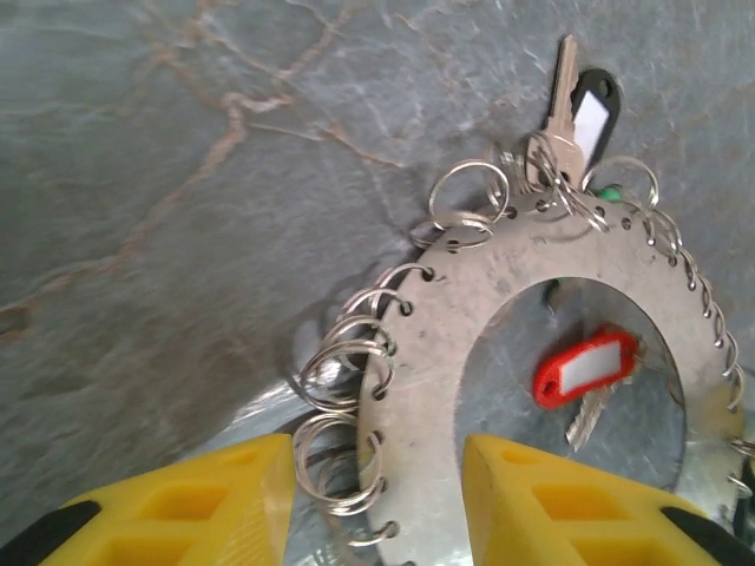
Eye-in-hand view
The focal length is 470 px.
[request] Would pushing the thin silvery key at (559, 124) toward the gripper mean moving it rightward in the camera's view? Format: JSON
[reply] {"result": "no"}
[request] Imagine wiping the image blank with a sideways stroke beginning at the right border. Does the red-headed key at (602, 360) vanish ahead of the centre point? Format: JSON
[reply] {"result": "yes"}
